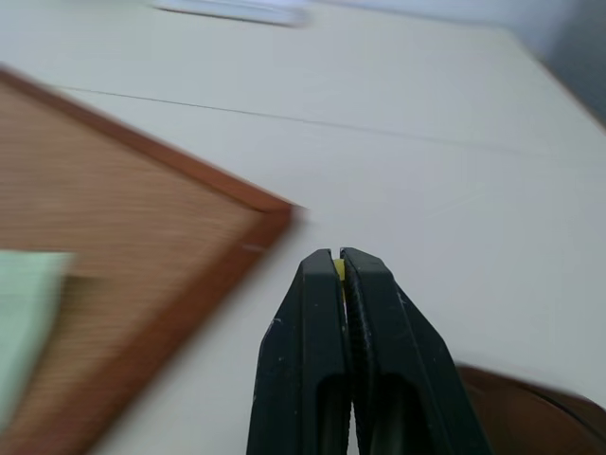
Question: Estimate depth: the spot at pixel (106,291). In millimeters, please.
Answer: 168 millimeters

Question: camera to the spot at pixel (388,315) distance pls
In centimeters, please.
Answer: 6.7 centimeters

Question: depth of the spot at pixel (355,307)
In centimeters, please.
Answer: 7.3 centimeters

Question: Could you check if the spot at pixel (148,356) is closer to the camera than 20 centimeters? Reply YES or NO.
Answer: YES

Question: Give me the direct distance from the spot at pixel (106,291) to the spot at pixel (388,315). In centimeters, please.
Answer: 14.4 centimeters

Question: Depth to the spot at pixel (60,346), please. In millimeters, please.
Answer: 147 millimeters

